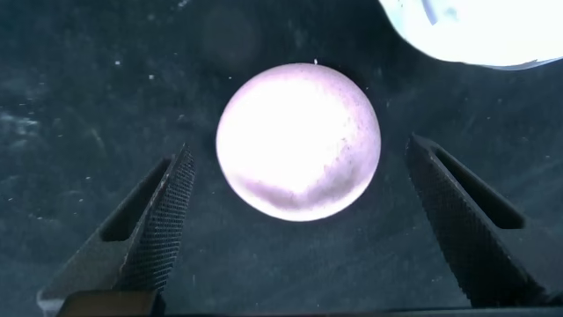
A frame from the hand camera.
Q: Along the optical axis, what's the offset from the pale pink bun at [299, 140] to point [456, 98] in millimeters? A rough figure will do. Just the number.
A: 49
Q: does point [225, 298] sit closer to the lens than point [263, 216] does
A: No.
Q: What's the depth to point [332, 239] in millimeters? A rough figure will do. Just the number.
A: 188
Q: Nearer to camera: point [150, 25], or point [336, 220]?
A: point [150, 25]
